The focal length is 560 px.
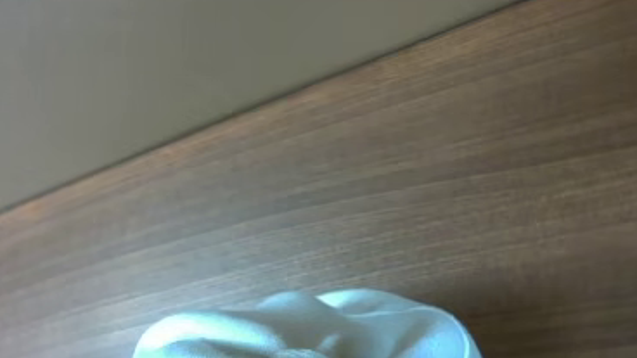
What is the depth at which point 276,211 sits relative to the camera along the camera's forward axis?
0.462 metres

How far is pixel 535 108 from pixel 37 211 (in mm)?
517

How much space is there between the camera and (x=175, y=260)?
0.500 metres

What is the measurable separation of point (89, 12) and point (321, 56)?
0.168 metres

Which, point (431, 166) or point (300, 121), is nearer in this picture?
point (431, 166)

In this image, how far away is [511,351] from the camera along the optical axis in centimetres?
34.5

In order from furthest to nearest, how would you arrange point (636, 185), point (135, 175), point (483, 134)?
point (135, 175), point (483, 134), point (636, 185)

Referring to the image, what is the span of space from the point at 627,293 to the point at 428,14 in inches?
9.19

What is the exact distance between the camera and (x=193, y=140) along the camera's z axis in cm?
52.9

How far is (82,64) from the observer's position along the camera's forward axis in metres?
0.418

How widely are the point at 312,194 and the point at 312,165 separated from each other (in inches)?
0.98

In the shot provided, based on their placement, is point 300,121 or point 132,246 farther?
point 132,246

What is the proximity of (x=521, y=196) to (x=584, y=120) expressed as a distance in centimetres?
6.4

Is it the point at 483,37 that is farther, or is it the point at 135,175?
the point at 135,175

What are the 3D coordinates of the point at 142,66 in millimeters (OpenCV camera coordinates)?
(-131, -84, 429)

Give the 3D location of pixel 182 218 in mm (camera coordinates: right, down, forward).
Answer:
(-122, 36, 509)

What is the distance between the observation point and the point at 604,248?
0.336 meters

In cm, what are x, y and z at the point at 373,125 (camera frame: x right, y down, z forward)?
(4.3, -4.2, 44.1)

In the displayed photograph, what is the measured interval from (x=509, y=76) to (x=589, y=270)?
146 millimetres

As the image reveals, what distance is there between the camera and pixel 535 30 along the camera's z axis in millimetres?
397

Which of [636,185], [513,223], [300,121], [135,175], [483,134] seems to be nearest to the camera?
[636,185]

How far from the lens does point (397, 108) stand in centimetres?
43.5

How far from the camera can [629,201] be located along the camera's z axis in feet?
1.104
